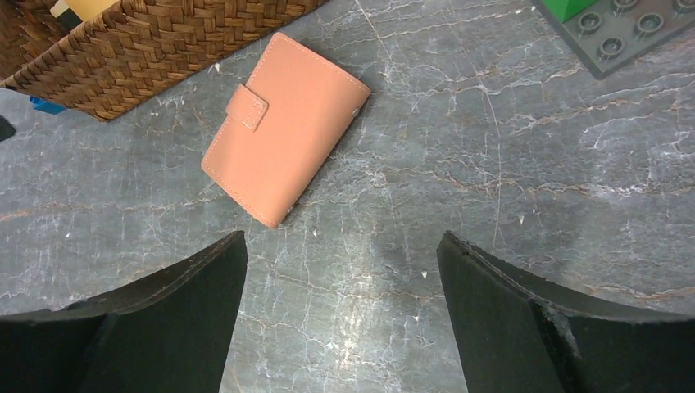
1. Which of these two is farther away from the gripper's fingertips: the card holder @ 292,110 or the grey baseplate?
The grey baseplate.
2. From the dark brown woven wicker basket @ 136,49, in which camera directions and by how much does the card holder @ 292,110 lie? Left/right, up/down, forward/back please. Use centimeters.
Right 11.5 centimetres, then down 5.1 centimetres, then back 3.2 centimetres.
